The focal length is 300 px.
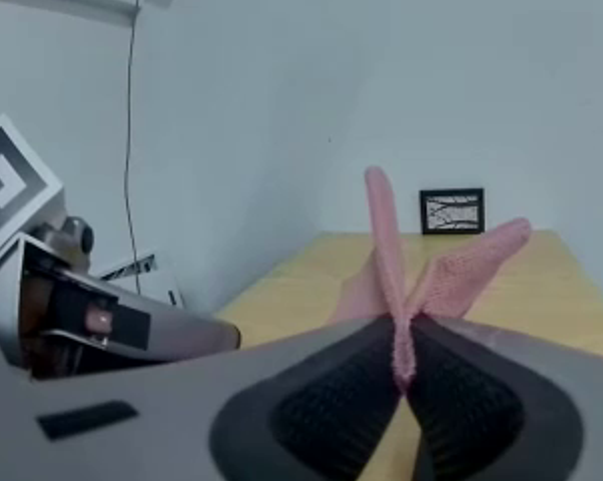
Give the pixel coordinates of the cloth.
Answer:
[457,275]

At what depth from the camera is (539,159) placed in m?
0.481

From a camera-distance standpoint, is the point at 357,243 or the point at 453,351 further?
the point at 357,243

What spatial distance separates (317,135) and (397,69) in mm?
258

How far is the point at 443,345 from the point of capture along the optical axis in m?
0.081

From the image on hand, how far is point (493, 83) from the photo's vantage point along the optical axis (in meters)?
0.475

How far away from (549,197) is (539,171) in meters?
0.065

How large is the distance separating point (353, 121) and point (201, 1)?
0.657 meters

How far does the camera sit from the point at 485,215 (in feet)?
1.933

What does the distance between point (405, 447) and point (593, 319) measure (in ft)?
0.933

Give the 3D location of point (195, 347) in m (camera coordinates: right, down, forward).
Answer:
(-0.059, 0.059, 0.175)

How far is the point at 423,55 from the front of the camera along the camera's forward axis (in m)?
0.530

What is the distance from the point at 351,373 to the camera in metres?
0.083

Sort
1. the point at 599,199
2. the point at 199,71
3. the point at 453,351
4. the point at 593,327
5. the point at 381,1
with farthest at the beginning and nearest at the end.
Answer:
the point at 199,71, the point at 381,1, the point at 599,199, the point at 593,327, the point at 453,351

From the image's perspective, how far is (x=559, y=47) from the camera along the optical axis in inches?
14.55

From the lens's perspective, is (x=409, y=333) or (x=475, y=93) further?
(x=475, y=93)

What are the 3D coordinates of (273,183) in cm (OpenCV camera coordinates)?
(-8.0, -15.4, 84.5)

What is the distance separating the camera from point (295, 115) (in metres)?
0.744
